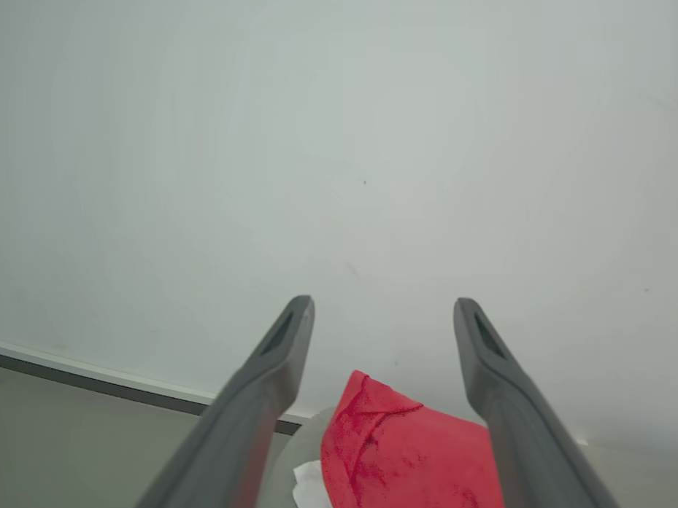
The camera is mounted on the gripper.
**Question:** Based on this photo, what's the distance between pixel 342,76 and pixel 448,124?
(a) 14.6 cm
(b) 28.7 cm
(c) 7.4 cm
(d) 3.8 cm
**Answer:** a

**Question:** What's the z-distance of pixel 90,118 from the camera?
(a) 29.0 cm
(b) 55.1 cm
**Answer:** b

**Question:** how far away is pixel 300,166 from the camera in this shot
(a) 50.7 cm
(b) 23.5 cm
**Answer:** a

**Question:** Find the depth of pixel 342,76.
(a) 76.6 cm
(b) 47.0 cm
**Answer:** b

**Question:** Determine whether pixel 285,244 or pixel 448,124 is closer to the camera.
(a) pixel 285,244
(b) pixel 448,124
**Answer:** b

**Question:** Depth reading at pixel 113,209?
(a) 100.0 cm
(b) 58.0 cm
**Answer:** b

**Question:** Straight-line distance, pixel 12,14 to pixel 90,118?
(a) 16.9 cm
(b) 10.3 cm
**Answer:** a

